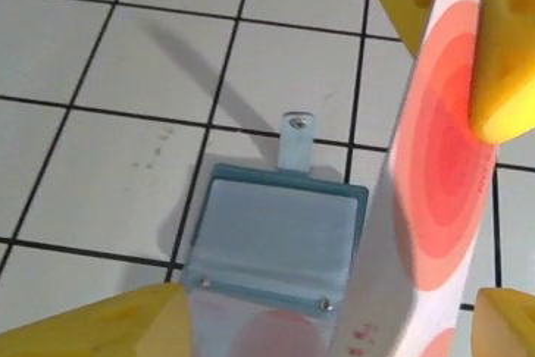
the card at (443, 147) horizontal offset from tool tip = 0.02 m to the right
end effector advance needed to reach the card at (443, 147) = 0.02 m
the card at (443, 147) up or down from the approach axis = up
